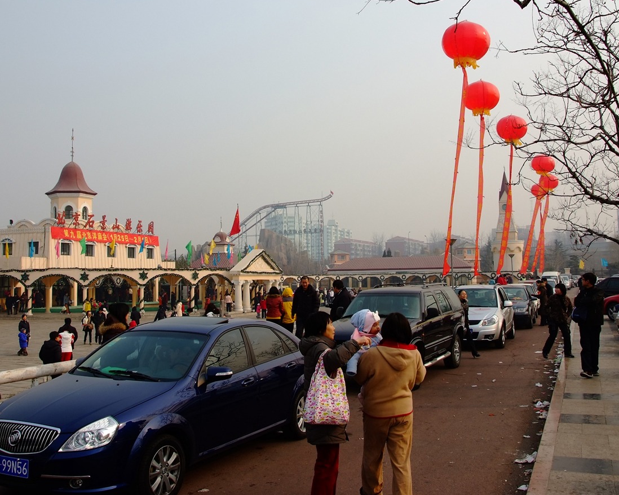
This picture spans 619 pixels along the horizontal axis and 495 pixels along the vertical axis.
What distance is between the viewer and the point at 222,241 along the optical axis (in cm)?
6114

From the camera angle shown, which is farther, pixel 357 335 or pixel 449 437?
pixel 449 437

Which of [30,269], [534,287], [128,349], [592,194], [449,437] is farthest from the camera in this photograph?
[30,269]

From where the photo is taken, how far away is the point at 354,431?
7.87 metres

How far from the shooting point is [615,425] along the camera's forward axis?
24.9 feet

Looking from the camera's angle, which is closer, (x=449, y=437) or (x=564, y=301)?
(x=449, y=437)

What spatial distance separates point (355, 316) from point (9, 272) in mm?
38494

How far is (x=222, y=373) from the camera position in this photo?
5.68 m

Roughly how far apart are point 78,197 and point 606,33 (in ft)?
164

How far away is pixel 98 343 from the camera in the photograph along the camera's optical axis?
23.8 metres

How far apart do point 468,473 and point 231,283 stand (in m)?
37.9

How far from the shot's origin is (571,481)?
552 centimetres

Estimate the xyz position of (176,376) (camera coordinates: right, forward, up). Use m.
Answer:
(-1.33, 5.75, -1.29)

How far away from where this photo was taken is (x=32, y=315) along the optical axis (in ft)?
126

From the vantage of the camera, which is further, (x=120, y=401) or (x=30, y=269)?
(x=30, y=269)

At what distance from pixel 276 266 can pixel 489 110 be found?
26140mm

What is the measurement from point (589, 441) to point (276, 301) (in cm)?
742

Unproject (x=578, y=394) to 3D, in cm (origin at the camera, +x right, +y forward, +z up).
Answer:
(439, 958, -240)

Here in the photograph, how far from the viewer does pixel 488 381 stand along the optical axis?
37.1 feet

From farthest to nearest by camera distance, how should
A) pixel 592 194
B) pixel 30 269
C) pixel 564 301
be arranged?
pixel 30 269, pixel 564 301, pixel 592 194

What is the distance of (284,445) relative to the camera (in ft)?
23.5

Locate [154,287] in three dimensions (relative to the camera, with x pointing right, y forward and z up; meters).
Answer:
(-12.41, 46.10, -3.23)

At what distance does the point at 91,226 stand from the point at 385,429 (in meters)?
46.6
